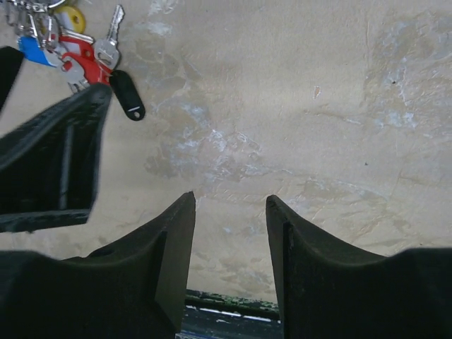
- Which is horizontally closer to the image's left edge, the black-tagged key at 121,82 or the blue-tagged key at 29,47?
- The blue-tagged key.
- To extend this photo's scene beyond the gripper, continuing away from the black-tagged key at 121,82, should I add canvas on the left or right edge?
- Right.
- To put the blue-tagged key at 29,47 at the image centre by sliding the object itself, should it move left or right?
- Right.
